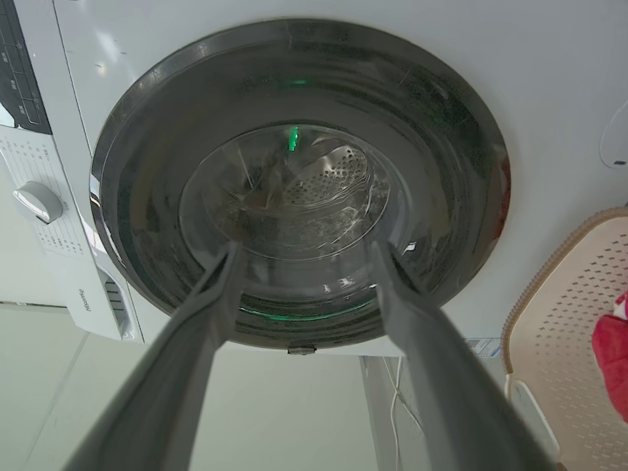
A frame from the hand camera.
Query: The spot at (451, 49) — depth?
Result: approximately 31.5 centimeters
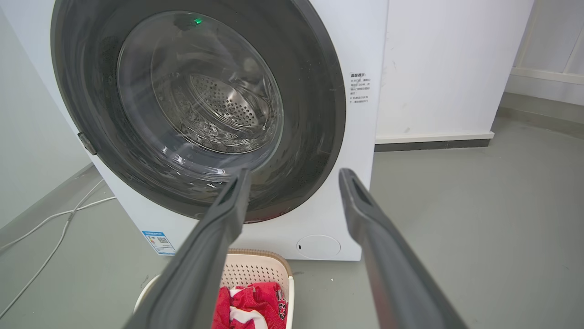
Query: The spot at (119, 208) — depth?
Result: approximately 97.5 centimeters
